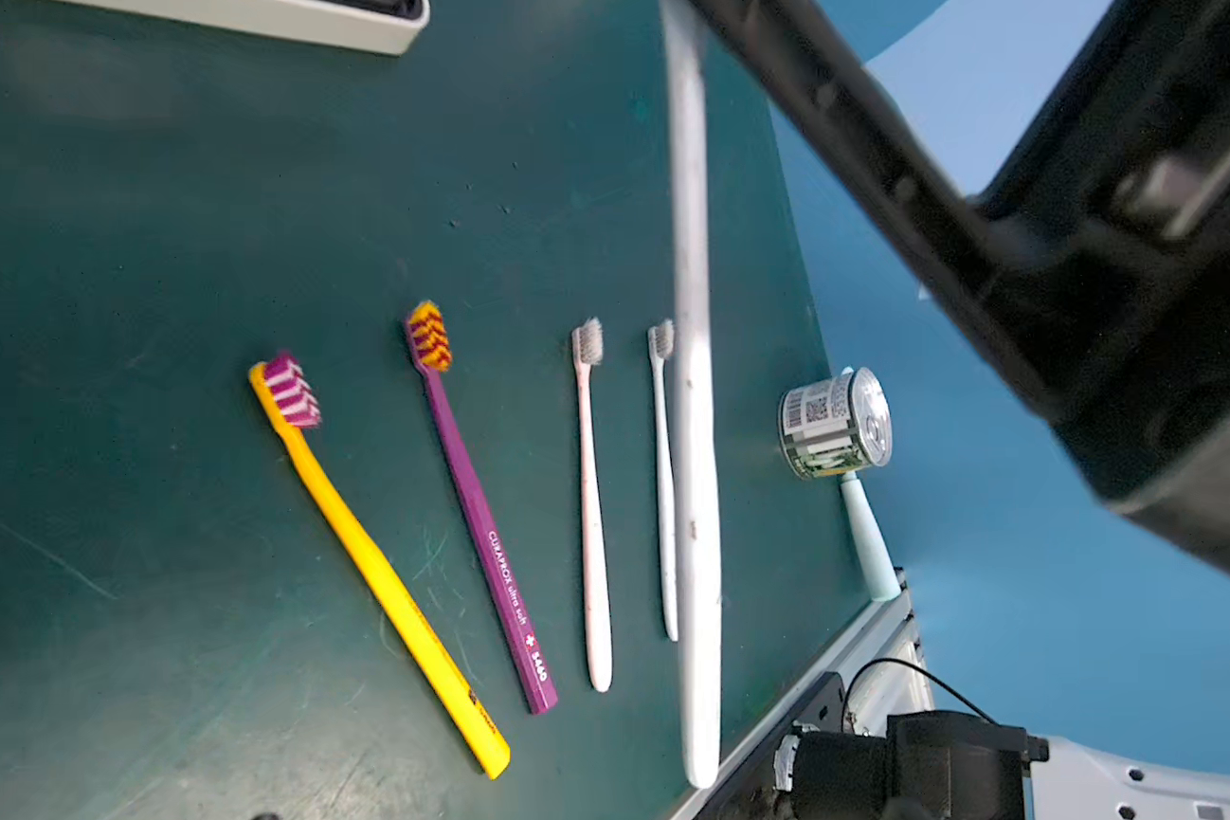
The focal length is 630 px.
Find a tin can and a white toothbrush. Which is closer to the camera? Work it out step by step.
Tin can: at (837, 415), depth ≈ 48.1 cm
White toothbrush: at (585, 340), depth ≈ 34.4 cm
Comparison: 34.4 < 48.1
Answer: white toothbrush
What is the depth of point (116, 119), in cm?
20.6
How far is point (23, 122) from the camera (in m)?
0.189
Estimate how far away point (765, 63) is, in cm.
7.9
